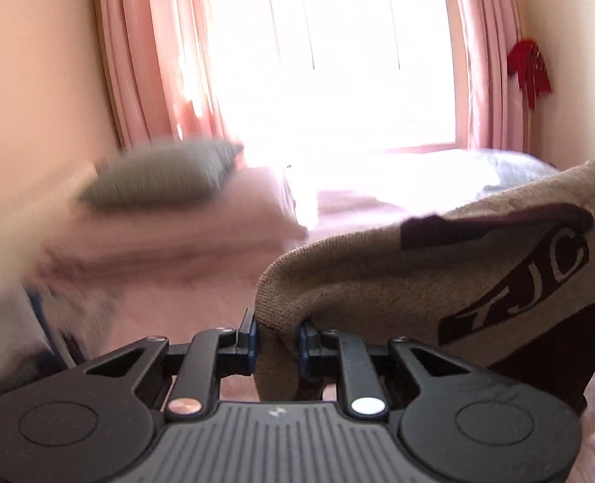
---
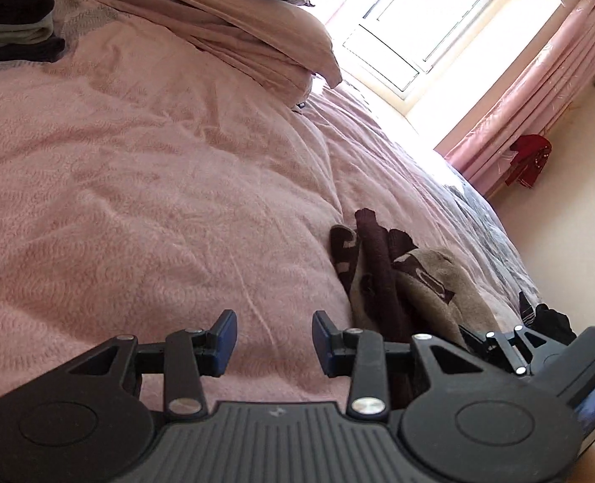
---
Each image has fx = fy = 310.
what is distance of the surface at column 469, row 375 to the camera Approx. 6.6 centimetres
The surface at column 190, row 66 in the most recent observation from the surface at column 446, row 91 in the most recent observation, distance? Approx. 225.8 centimetres
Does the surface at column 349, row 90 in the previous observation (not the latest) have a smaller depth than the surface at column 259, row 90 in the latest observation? No
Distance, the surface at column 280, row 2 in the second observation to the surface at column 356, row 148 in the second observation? Approx. 38.5 centimetres
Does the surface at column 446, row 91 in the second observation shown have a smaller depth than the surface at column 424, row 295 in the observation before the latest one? No
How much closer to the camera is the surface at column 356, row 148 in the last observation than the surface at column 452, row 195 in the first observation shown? 35.9 centimetres
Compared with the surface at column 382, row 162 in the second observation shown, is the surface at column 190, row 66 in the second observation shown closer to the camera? Yes
